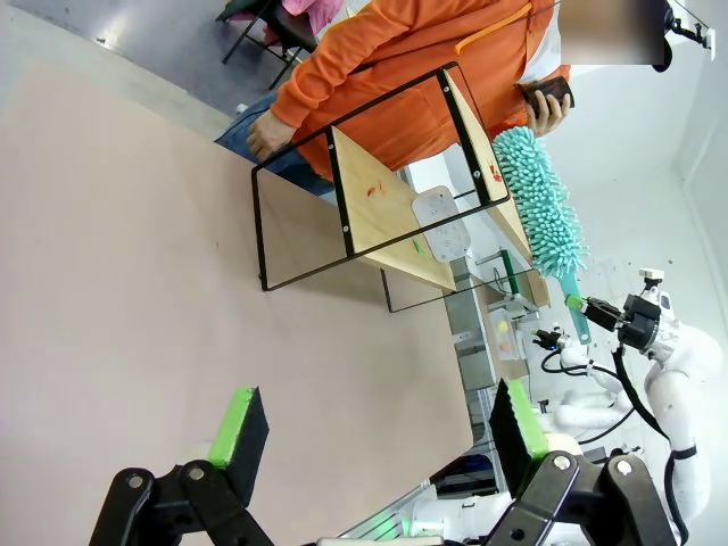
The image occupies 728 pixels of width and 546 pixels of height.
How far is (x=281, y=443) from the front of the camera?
49.4 cm

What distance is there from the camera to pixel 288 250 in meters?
0.637

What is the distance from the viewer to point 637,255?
249.9cm

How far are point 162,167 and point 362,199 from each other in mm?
270

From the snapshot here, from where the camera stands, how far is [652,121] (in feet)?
7.031

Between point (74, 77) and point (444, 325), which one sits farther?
point (444, 325)

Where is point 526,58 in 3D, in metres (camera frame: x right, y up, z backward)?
(0.263, 0.403, -0.591)

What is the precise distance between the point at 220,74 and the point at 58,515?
203.2 centimetres

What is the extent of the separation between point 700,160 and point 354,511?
3117mm

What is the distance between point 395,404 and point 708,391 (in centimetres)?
253.9

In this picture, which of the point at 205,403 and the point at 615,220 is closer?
the point at 205,403

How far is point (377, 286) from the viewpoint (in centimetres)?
88.0

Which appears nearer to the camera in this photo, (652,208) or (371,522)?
(371,522)

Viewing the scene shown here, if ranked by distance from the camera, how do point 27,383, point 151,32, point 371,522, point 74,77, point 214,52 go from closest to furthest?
1. point 27,383
2. point 74,77
3. point 371,522
4. point 151,32
5. point 214,52

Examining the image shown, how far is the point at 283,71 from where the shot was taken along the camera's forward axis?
7.218ft

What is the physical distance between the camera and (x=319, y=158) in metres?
0.734

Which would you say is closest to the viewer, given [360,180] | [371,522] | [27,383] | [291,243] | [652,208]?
[27,383]

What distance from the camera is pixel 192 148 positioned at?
0.508 m

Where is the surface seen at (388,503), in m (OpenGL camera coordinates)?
(0.028, -0.368, -0.659)

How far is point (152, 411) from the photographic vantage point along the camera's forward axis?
35.3 cm

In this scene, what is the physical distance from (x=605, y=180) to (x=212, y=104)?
2.731 m

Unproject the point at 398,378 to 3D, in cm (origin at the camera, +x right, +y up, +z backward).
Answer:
(5.5, -17.5, -83.8)

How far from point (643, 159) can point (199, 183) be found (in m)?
3.125
